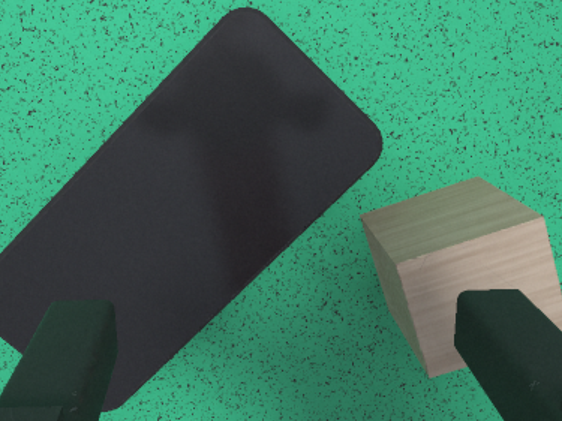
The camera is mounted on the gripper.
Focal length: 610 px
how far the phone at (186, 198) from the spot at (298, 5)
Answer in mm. 78 mm
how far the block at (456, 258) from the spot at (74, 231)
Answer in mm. 128 mm
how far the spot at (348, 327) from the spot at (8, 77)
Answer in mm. 158 mm
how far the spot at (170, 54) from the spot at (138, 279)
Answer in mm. 82 mm
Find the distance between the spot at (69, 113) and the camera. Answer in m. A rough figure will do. 0.21 m
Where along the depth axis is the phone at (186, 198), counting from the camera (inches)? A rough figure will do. 8 in
